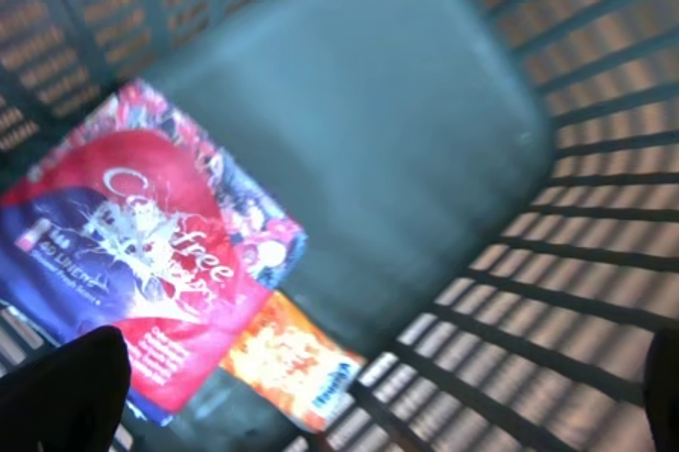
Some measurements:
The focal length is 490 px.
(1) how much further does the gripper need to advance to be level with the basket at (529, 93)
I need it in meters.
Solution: around 0.310 m
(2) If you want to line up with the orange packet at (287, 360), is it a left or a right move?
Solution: left
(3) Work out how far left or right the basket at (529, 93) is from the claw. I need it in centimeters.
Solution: right 12.0 cm
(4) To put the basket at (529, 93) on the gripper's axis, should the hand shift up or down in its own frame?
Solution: down
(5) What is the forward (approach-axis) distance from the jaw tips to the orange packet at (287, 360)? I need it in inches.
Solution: around 5.5 in
